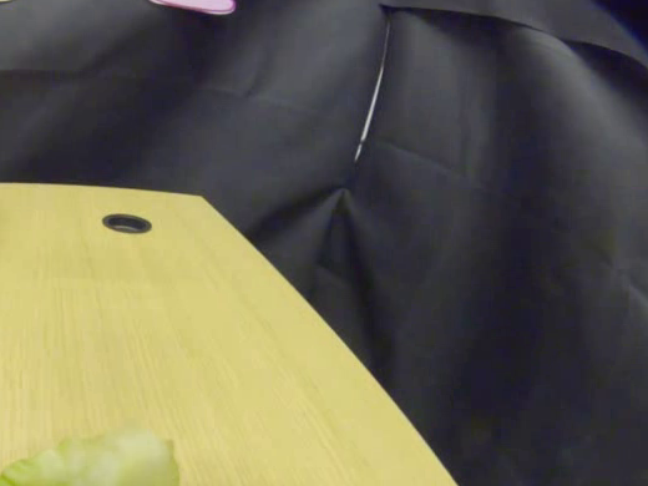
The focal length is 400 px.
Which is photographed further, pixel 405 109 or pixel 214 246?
pixel 405 109

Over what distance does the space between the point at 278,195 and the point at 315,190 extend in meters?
0.09

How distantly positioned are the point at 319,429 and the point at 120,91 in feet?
2.22

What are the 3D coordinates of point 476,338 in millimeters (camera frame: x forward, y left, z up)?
(642, -276, -161)

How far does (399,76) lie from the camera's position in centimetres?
78.0

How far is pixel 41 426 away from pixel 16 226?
306mm

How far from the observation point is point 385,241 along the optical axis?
2.636 ft

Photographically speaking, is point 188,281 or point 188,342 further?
point 188,281

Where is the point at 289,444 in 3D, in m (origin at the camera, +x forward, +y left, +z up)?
(0.207, 0.012, -0.132)

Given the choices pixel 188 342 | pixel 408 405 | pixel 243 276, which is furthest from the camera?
pixel 408 405

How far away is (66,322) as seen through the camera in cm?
23.7

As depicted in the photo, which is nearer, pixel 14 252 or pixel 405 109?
pixel 14 252

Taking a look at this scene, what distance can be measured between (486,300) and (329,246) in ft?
1.30

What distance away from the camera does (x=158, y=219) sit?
0.49 m

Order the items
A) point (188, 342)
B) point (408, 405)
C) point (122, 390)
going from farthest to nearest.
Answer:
point (408, 405), point (188, 342), point (122, 390)

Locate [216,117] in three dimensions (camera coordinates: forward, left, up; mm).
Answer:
(737, 184, 287)

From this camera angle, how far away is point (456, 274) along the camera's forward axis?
68.5cm

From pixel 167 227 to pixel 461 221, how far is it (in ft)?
1.61

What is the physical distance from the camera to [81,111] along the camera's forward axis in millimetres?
575

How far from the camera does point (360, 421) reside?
9.97 inches

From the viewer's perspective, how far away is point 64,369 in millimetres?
193

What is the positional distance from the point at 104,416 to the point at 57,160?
23.73 inches

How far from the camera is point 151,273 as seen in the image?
13.78 inches
